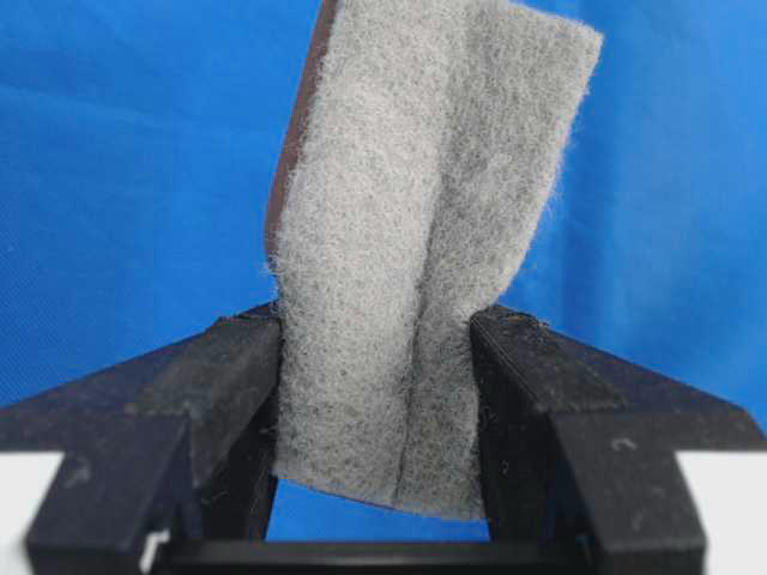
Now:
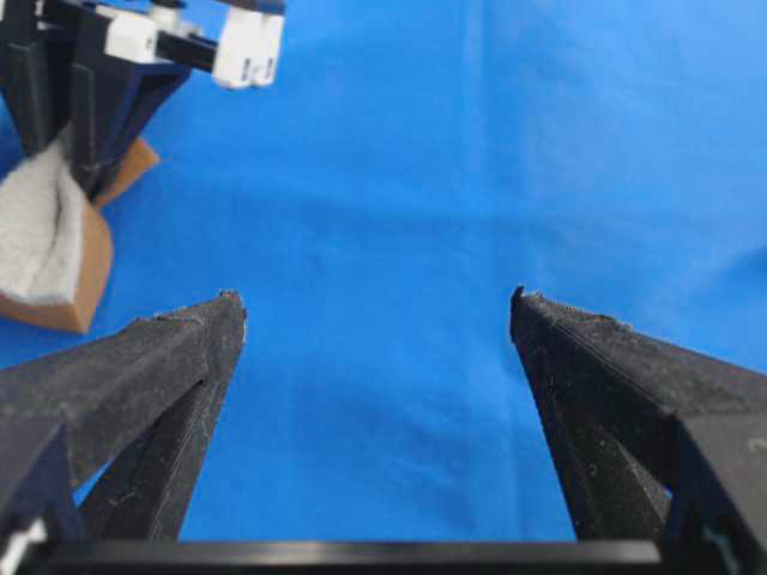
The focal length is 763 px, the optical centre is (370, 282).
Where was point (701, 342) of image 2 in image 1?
out of view
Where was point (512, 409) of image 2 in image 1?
hidden
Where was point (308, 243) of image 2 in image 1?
hidden
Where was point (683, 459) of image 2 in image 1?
on the gripper
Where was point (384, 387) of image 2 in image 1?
hidden
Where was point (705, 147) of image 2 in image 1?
out of view
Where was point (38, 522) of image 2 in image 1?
on the gripper
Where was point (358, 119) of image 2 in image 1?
hidden
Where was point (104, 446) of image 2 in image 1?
on the gripper
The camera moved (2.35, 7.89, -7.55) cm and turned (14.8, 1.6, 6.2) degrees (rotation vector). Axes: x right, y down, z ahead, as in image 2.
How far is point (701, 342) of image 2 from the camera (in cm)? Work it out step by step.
Same point in image 1: out of view, so can't triangulate
Depth by eye ≈ 34.4 cm
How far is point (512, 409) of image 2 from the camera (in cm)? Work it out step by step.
Same point in image 1: hidden, so can't triangulate
Depth by eye ≈ 32.1 cm
